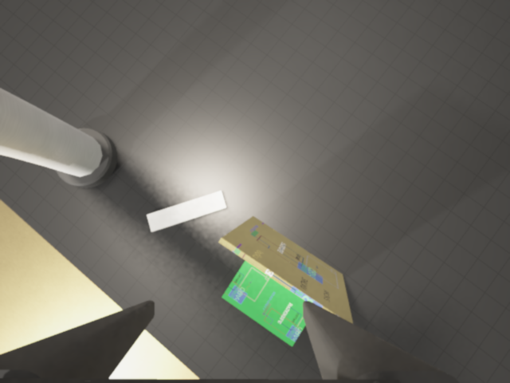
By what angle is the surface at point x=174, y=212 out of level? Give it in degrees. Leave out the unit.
0
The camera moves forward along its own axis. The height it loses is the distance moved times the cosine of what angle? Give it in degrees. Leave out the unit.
9
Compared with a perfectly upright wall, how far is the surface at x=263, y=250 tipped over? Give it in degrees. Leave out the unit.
14
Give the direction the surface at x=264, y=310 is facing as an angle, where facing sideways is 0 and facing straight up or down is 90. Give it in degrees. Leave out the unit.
90
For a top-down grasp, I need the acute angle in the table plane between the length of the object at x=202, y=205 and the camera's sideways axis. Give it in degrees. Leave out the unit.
18
